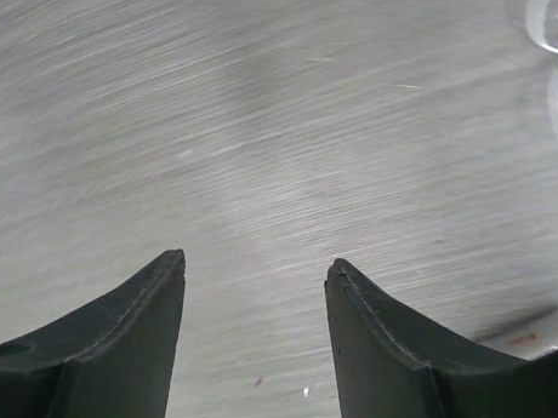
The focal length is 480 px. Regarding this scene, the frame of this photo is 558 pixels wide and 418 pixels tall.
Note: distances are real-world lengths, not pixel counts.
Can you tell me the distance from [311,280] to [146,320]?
214mm

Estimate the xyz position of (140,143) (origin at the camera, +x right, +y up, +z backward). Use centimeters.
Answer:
(-8.3, 3.9, -28.1)

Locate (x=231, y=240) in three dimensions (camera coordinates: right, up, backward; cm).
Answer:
(-3.1, -2.0, -30.2)

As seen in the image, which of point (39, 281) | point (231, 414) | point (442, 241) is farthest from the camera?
point (231, 414)

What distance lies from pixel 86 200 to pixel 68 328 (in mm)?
230

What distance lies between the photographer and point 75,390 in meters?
0.064

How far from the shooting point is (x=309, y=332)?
0.325 meters

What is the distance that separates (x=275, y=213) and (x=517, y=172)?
14.0cm

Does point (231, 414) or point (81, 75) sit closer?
point (81, 75)

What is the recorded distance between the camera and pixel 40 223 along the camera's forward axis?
0.308 meters

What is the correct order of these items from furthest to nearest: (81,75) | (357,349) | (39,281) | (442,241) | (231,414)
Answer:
(231,414), (39,281), (442,241), (81,75), (357,349)

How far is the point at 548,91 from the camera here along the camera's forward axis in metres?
0.252

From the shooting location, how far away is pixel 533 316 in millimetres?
306

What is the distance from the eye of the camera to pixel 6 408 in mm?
50

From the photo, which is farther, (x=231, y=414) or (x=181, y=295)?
(x=231, y=414)

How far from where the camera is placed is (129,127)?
27.7 centimetres

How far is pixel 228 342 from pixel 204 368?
32 millimetres

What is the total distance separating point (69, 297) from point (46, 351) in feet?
0.934

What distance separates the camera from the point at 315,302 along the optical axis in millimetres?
315

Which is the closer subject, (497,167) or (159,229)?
(497,167)

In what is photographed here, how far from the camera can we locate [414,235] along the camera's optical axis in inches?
11.43

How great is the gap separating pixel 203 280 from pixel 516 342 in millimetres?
202

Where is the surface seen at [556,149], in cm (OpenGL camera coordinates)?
(15.2, 3.3, -26.3)
